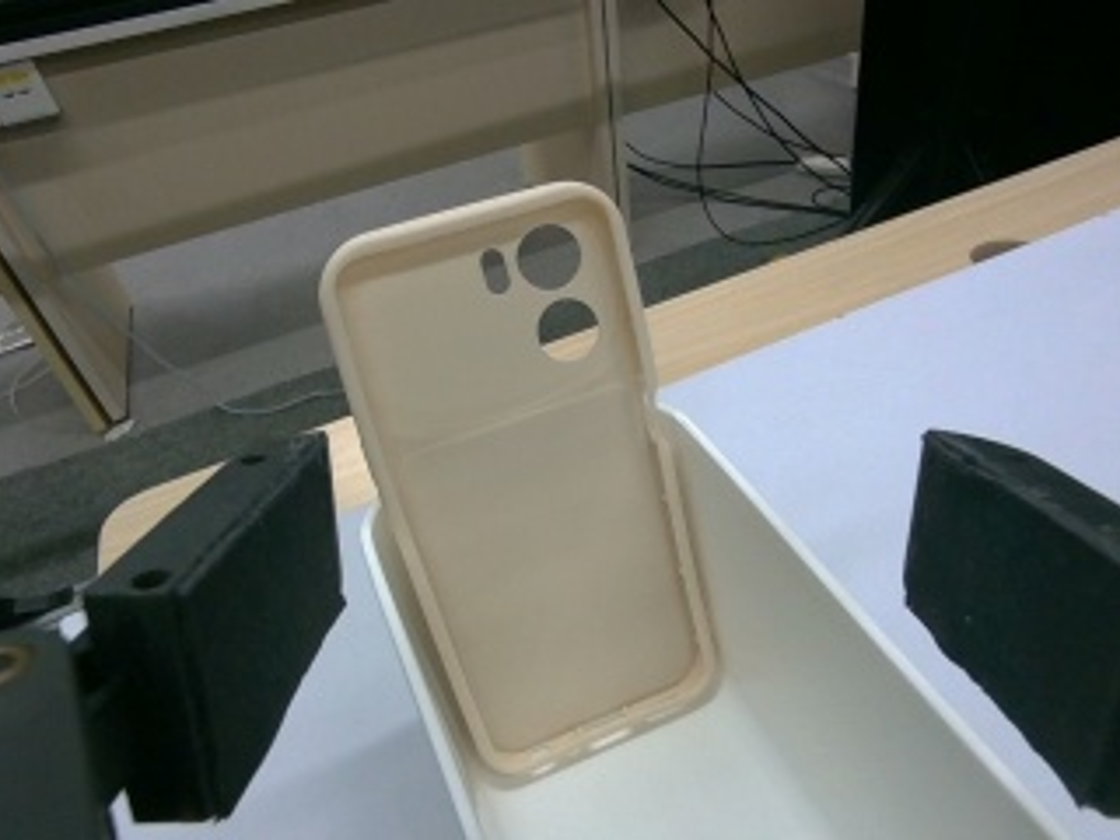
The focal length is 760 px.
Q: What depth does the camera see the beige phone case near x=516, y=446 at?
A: 0.217 meters
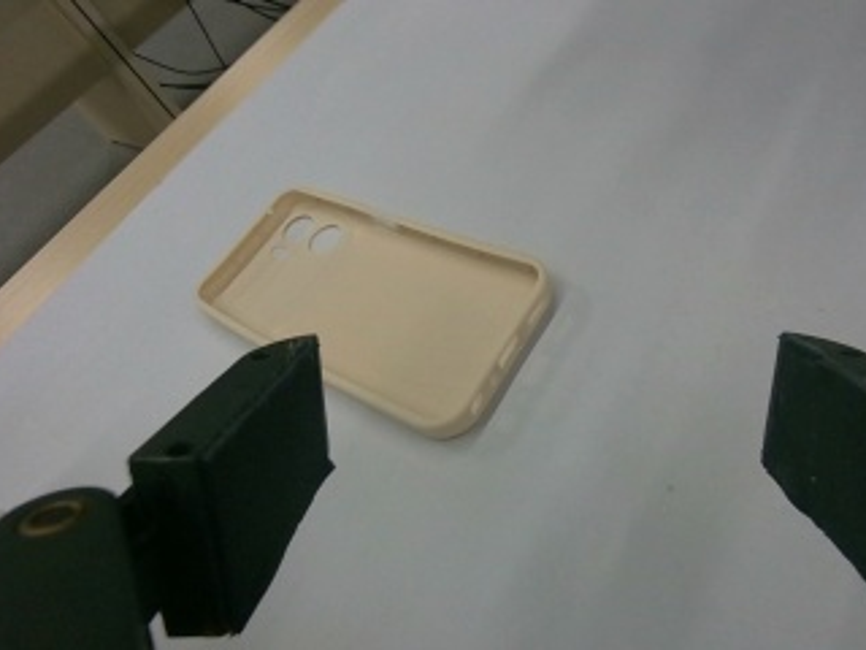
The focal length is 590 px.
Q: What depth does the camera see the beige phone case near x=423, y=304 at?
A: 0.250 meters
